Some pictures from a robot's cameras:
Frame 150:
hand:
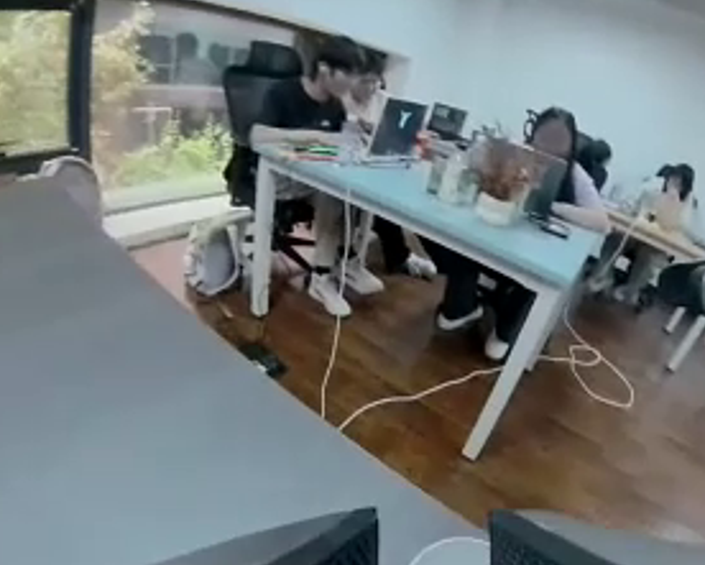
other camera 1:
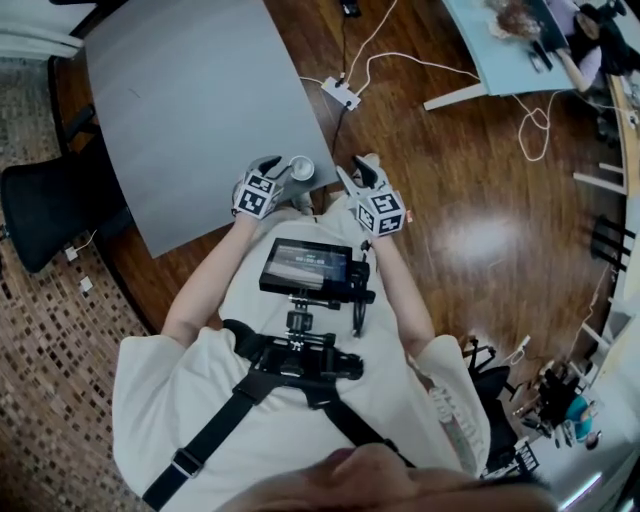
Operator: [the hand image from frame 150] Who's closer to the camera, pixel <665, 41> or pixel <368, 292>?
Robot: Depth-wise, of pixel <665, 41> and pixel <368, 292>, the nearer is pixel <368, 292>.
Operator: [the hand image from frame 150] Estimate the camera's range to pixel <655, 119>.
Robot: The depth of pixel <655, 119> is 9.4 feet.
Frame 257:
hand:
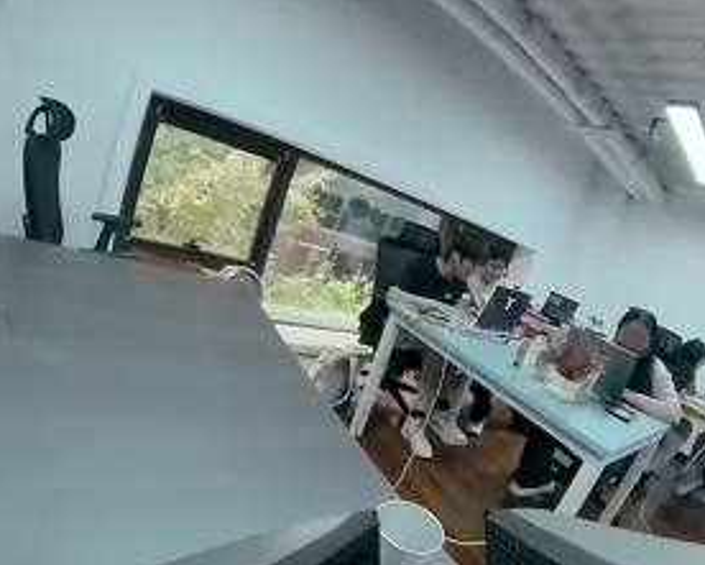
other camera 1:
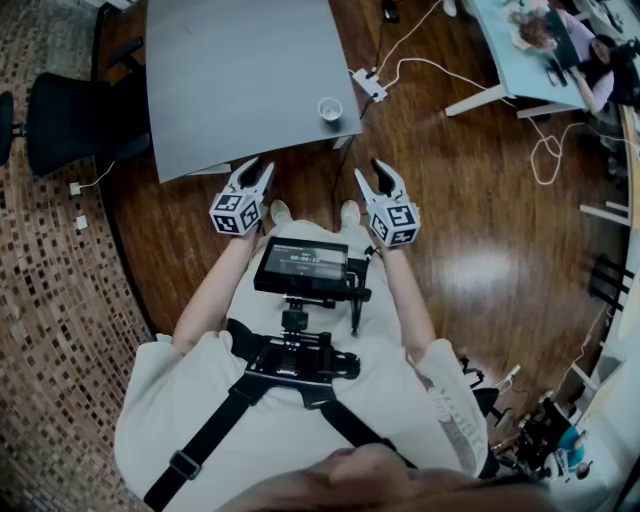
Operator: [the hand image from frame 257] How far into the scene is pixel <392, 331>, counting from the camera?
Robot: The distance from the camera to pixel <392, 331> is 5.9 feet.
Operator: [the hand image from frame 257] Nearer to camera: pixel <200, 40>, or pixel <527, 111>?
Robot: Of pixel <200, 40> and pixel <527, 111>, the one in front from the camera's view is pixel <200, 40>.
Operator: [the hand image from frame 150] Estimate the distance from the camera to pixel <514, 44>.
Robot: The distance from the camera to pixel <514, 44> is 11.6 feet.
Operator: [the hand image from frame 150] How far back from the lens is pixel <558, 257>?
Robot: By my estimate, pixel <558, 257> is 3.2 feet from the camera.
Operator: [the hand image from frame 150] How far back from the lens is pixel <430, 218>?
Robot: Along the camera's viewing axis, pixel <430, 218> is 3.5 feet out.
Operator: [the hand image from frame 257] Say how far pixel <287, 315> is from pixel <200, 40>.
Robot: The Euclidean distance from pixel <287, 315> to pixel <200, 40> measures 6.1 feet.
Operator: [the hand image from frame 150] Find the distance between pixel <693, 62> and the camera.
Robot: The z-distance from the camera to pixel <693, 62> is 8.1 feet.
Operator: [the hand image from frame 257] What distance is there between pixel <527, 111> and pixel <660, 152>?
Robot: The Euclidean distance from pixel <527, 111> to pixel <660, 152> measures 5.1 feet.
